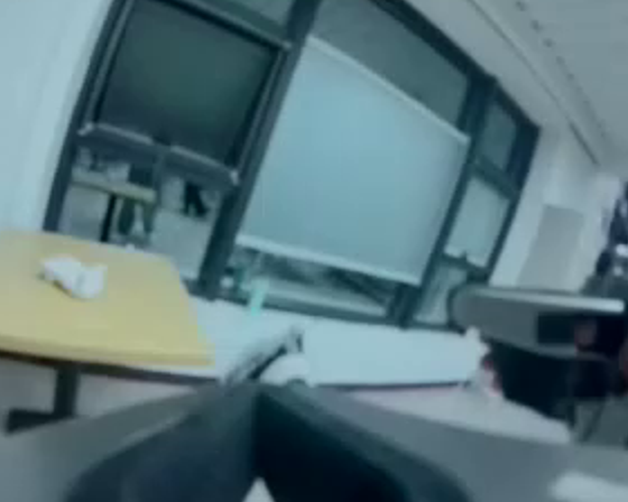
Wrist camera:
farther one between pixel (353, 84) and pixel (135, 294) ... pixel (353, 84)
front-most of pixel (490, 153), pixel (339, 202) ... pixel (339, 202)
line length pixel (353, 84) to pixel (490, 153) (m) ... 1.71
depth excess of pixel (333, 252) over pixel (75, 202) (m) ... 0.74
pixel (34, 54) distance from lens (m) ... 0.87
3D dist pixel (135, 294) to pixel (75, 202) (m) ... 1.16
